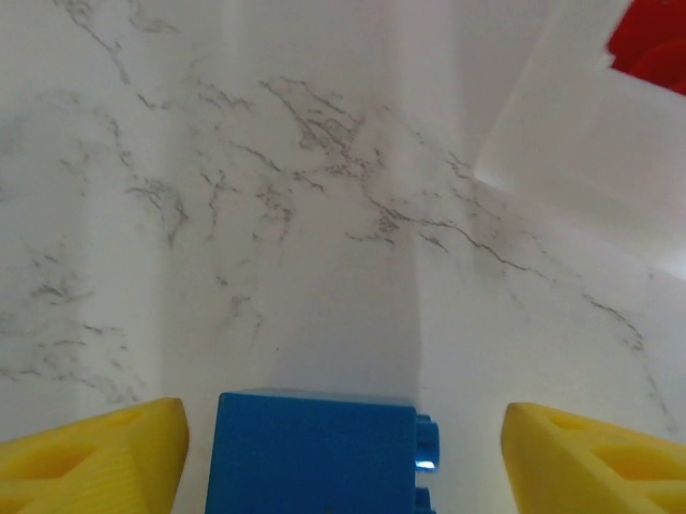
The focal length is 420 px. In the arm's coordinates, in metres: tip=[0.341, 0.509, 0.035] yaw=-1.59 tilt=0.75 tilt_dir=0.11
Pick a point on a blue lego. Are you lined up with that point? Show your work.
Blue lego: pixel (294, 452)
Spot straight below the gripper: (345, 423)
Error right in the image: about -0.008 m
Error up in the image: about -0.004 m
Image right, in the arm's axes = (cos(yaw), sin(yaw)) = (cos(-1.59), sin(-1.59)) = (-0.019, -1.000)
Image up, in the arm's axes = (-sin(yaw), cos(yaw)) = (1.000, -0.019)
Move = error right * image right + error up * image up = -0.008 * (-0.019, -1.000) + (-0.004) * (1.000, -0.019) = (-0.004, 0.008) m
Target = tip + move = (0.341, 0.509) + (-0.004, 0.008) = (0.337, 0.517) m
Distance to move = sqrt((-0.004)^2 + 0.008^2) = 0.009 m
Lined up (within 0.02 m)? 0.009 < 0.02, so yes
